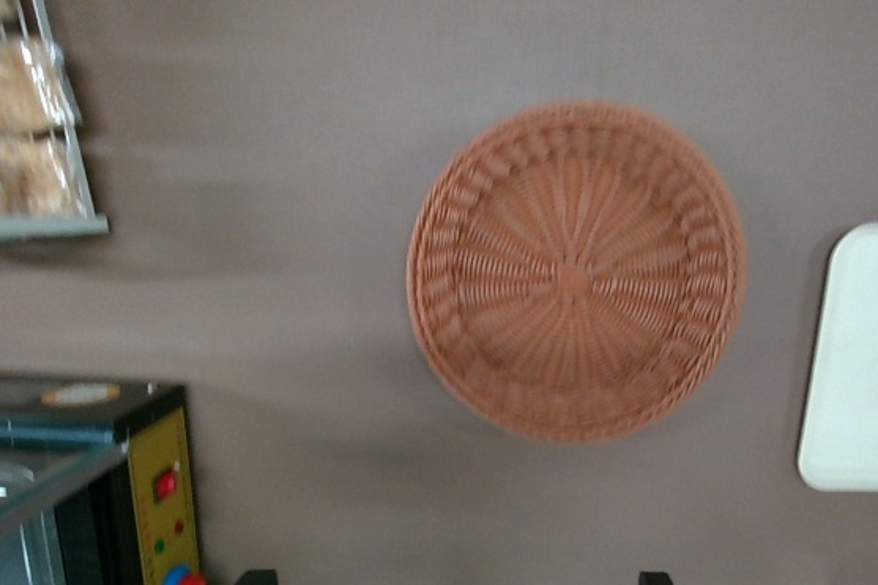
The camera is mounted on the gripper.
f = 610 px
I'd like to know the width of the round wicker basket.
about 29.0 cm
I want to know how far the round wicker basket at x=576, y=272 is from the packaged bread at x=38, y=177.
about 47.2 cm
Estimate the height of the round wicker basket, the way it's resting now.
about 5.9 cm
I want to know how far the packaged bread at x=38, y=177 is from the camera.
about 51.9 cm
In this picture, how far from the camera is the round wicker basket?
about 56.8 cm
